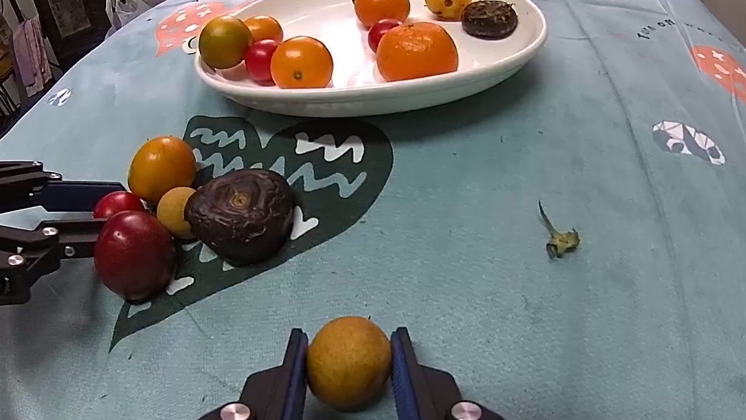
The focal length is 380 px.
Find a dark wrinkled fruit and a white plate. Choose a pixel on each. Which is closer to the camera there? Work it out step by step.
Dark wrinkled fruit: at (240, 214), depth ≈ 15.5 cm
White plate: at (313, 8), depth ≈ 32.1 cm
Compare the depths: 15.5 < 32.1
Closer: dark wrinkled fruit
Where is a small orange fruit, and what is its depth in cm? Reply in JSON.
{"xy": [302, 62], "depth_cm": 19.7}
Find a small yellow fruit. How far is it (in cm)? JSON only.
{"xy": [348, 352], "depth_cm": 10.6}
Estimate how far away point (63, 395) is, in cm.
13.2
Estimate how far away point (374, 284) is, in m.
0.15
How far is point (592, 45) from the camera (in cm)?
23.2
